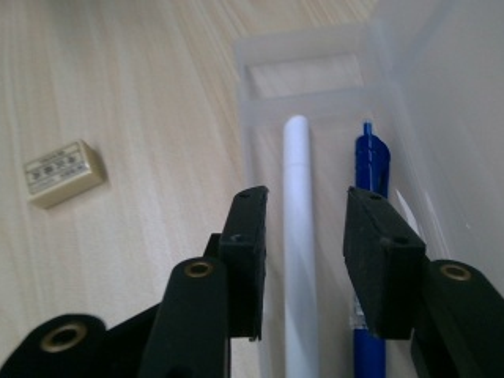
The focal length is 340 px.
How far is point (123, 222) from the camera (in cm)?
16.4
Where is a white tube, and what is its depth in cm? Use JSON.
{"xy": [301, 326], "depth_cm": 13.1}
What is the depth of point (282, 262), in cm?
15.2
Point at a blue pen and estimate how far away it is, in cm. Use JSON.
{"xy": [374, 153], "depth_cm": 15.8}
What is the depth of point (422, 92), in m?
0.149
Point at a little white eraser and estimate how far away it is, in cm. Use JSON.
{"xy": [65, 172], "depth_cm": 16.2}
